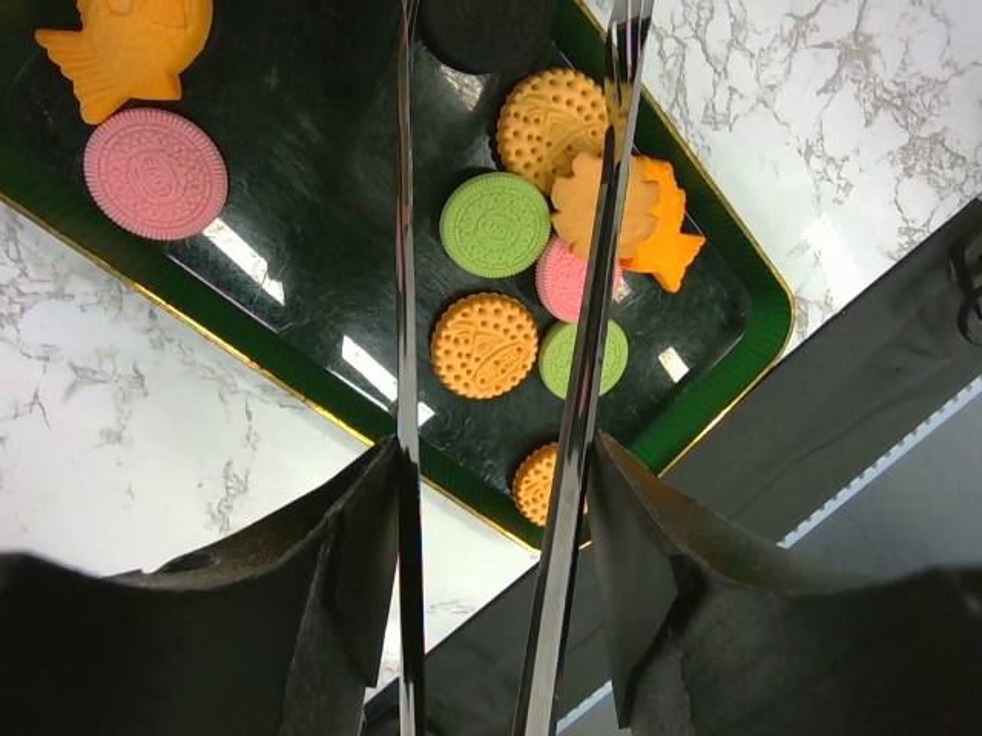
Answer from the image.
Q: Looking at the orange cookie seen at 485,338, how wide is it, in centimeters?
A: Approximately 4.7cm
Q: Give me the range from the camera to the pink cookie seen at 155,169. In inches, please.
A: Approximately 8.2in
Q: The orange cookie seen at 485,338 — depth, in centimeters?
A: Approximately 26.2cm
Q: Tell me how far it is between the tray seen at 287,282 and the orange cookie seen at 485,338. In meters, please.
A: Approximately 0.085m
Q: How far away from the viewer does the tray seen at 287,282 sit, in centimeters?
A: Approximately 24.3cm
